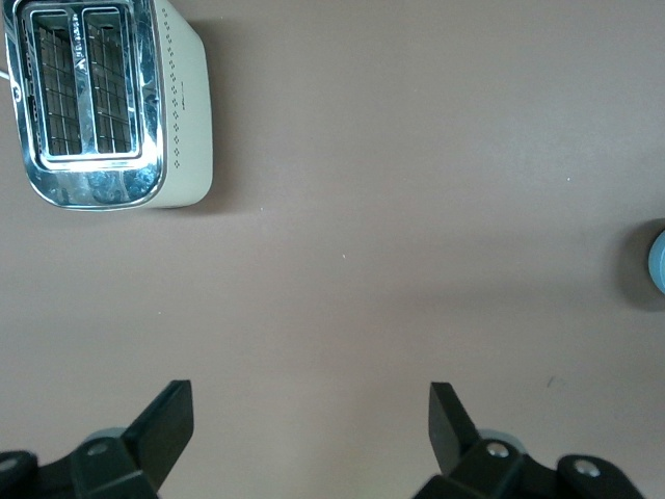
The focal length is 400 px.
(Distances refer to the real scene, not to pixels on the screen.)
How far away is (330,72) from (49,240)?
0.493 m

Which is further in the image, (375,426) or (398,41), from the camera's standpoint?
(375,426)

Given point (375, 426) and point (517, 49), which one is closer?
point (517, 49)

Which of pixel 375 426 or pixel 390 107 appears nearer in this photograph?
pixel 390 107

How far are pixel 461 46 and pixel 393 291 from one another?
36.2cm

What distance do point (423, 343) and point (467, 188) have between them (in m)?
0.240

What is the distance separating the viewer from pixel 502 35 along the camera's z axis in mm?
557

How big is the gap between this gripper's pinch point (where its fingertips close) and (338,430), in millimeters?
519

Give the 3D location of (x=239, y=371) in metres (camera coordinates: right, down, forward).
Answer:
(-0.150, 0.184, 0.627)

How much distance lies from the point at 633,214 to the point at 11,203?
36.37 inches

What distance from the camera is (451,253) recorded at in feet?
1.957

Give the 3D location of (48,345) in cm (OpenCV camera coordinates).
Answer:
(-45.4, 14.5, 63.0)

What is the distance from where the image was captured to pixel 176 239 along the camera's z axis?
0.604 metres

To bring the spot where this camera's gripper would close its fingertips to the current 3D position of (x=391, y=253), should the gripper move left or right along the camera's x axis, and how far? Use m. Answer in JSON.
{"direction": "right", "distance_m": 0.092}

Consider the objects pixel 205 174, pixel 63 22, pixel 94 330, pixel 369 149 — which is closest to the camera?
pixel 63 22

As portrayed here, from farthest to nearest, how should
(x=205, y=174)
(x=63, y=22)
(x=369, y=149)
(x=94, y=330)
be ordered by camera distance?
(x=94, y=330)
(x=369, y=149)
(x=205, y=174)
(x=63, y=22)

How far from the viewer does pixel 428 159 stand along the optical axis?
58.0cm

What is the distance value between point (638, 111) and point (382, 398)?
1.833 feet

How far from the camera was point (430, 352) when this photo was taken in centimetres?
61.6

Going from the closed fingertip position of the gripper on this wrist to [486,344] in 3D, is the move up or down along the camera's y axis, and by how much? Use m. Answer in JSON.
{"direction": "down", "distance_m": 0.076}

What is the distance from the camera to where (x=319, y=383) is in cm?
62.6

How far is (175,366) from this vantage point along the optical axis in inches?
24.76

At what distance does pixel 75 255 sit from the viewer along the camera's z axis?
2.003 ft

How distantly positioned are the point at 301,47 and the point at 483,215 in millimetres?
355

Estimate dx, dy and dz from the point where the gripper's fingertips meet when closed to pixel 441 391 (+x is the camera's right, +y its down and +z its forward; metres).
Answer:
(0.048, -0.014, -0.022)

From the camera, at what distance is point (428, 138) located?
577 mm

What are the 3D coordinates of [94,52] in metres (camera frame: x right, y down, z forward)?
(-0.253, -0.211, 0.418)
